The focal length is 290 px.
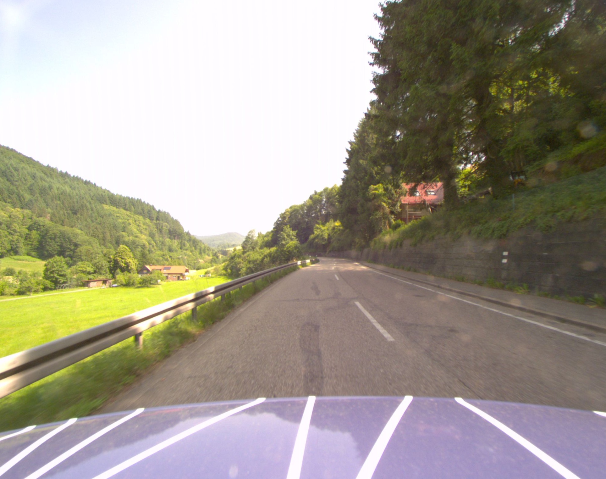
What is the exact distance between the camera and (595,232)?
271 inches

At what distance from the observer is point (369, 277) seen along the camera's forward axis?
19.2 metres

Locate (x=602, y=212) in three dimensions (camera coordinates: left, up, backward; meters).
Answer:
(-7.49, 0.67, -6.92)

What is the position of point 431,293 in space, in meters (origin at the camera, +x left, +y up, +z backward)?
(-5.26, -2.22, -11.38)

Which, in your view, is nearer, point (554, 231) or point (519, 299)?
point (554, 231)

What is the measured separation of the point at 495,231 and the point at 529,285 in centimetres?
274

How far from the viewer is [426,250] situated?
18101 millimetres

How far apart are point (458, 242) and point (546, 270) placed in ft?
18.8

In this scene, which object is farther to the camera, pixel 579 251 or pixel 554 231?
pixel 554 231

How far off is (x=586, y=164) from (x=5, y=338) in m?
67.7

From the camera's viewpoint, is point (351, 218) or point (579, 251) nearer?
point (579, 251)

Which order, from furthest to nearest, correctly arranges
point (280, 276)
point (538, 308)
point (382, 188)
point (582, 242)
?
point (382, 188), point (280, 276), point (538, 308), point (582, 242)

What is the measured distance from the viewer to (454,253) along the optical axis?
14157 millimetres

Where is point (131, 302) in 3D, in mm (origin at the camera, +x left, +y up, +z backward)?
(41510, -15408, -70445)

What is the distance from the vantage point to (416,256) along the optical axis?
65.4 feet

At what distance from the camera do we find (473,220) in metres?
13.1

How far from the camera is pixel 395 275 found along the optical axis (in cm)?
1962

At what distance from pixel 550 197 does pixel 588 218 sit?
10.5 ft

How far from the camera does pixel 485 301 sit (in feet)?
29.2

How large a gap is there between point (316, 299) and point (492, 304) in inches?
226

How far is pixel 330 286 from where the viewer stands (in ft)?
48.2

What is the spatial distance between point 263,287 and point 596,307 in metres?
11.0

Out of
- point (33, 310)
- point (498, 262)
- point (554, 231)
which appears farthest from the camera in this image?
point (33, 310)
